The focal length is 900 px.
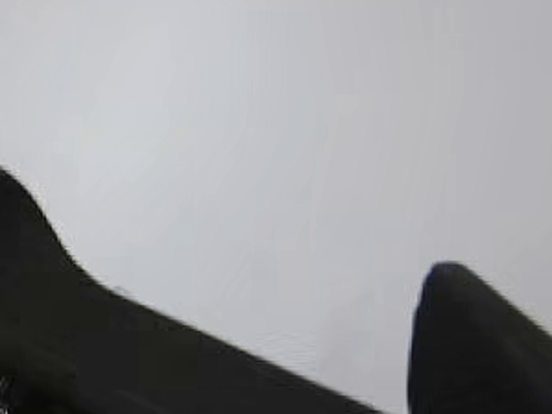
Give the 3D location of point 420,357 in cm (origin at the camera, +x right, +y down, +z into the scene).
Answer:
(1.8, 1.9, 12.0)

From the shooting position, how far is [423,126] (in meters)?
0.322

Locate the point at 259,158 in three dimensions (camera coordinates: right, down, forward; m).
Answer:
(-0.006, -0.017, 0.319)

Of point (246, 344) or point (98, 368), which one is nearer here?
point (246, 344)

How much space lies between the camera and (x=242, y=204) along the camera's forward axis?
1.035 feet

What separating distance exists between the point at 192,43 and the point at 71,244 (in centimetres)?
8.5

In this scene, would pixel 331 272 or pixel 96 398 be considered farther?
pixel 96 398

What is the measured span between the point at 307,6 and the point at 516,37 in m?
0.075

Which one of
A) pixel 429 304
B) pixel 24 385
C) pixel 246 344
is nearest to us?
pixel 429 304

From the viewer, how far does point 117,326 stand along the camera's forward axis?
96.7 centimetres

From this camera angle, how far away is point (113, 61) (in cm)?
32.6

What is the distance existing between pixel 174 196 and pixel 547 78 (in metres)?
0.137

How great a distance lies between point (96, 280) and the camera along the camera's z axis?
1.016 feet

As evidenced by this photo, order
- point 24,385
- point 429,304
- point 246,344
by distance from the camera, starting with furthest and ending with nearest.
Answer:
point 24,385 > point 246,344 > point 429,304

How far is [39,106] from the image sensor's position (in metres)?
0.322

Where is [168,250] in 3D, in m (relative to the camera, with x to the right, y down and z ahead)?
(-0.037, 0.015, 0.312)

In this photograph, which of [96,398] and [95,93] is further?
[96,398]

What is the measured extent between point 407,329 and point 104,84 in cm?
13.6

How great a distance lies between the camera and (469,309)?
0.106 meters

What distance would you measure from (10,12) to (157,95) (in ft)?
0.216

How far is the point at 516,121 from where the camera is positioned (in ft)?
1.058

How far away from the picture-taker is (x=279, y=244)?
0.313m

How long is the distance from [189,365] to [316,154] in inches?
26.64
